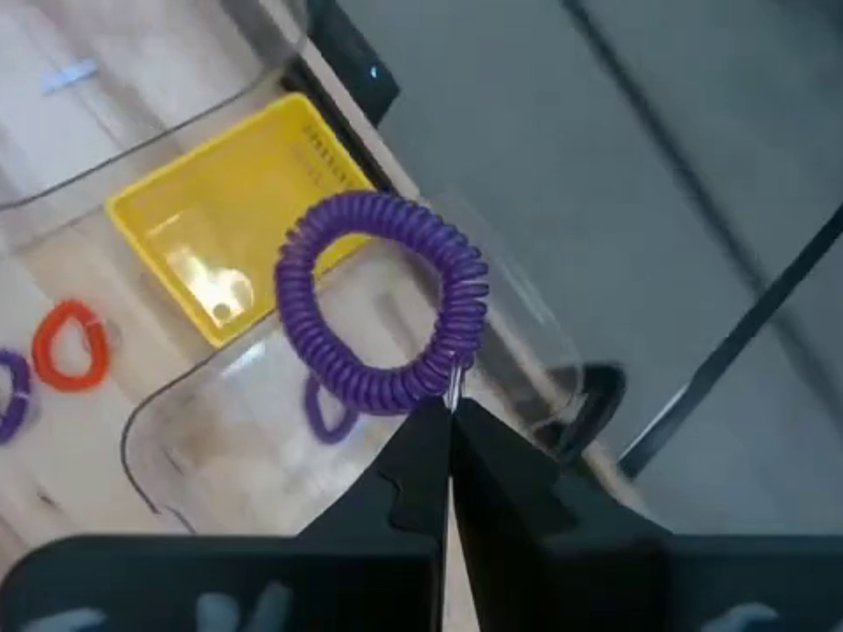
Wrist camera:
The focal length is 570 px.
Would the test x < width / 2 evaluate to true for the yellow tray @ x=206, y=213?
yes
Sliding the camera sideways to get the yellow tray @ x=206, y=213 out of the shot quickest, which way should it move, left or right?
right
